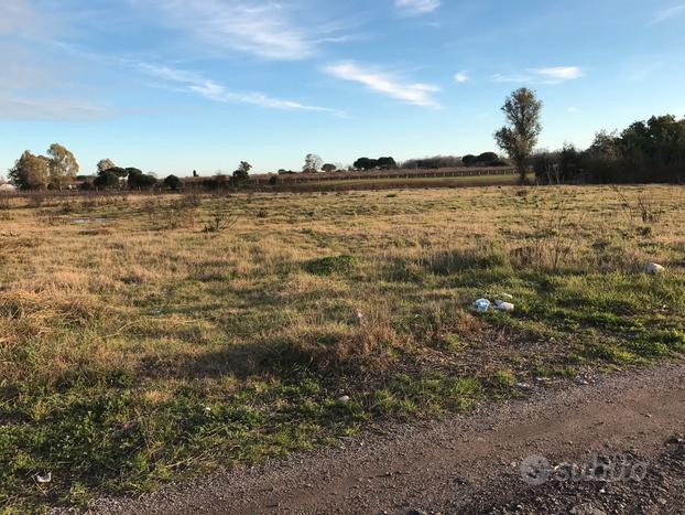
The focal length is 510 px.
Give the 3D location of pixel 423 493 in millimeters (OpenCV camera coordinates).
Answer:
(516, 1504, 3285)

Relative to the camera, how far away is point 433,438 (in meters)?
3.96

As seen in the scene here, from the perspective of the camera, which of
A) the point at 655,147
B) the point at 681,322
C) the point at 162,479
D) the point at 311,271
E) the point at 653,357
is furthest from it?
the point at 655,147

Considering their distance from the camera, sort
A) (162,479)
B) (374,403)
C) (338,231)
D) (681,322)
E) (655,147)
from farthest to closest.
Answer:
(655,147) > (338,231) > (681,322) > (374,403) > (162,479)

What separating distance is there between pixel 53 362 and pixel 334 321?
3.40 meters

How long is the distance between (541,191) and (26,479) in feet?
138

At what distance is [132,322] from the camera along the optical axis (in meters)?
7.51

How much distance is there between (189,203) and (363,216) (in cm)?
1424

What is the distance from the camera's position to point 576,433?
13.0 feet

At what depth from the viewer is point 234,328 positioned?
729 cm

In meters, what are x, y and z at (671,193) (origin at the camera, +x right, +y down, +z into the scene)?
(21.53, -4.18, 33.72)

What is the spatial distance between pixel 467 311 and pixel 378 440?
367 cm

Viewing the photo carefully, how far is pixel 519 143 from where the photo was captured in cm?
6869

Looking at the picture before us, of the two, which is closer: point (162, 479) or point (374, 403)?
point (162, 479)

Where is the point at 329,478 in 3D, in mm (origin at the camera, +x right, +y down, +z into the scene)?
(-86, 1491, 3484)

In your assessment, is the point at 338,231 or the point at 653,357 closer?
the point at 653,357

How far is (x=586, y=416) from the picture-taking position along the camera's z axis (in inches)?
167

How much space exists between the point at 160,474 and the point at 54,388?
7.45 feet

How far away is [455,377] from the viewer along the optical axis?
5.06m

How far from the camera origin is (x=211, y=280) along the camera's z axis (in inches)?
452

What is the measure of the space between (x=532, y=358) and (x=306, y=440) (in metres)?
2.84

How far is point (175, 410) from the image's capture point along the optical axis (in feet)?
14.8
